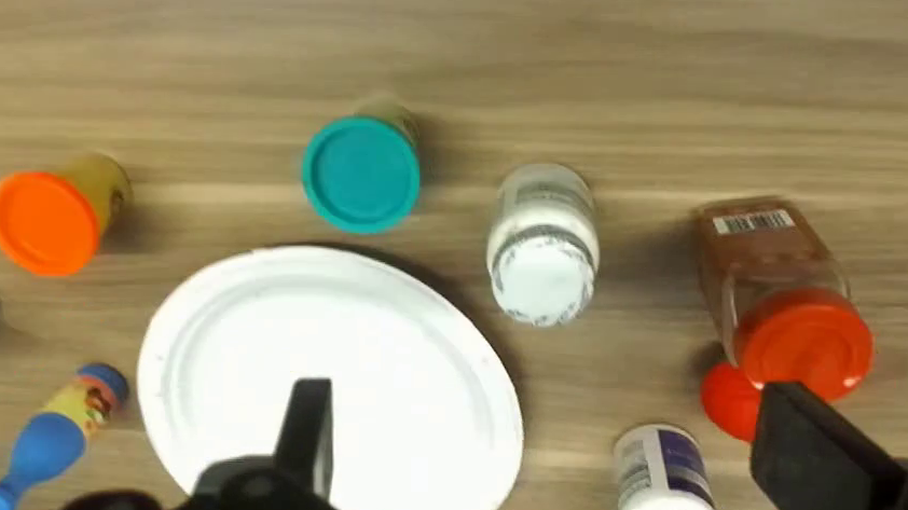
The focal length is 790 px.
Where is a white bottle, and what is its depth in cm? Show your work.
Position in the image: (545, 240)
Opposite edges: (487, 245), (599, 245)
Span in the image = 599 - 487 = 112 px
True span ≈ 4.3 cm
Depth = focal length · true span / span in the image = 790 · 4.3 / 112 = 30.3 cm
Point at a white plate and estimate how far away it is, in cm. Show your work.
Position in the image: (290, 313)
Opposite edges: (144, 342), (521, 429)
Span in the image = √((521 - 144)² + (429 - 342)²) = 387 px
True span ≈ 20.9 cm
Depth = focal length · true span / span in the image = 790 · 20.9 / 387 = 42.7 cm
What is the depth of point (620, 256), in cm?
38.5
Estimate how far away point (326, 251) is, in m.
0.400
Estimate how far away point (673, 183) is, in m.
0.364
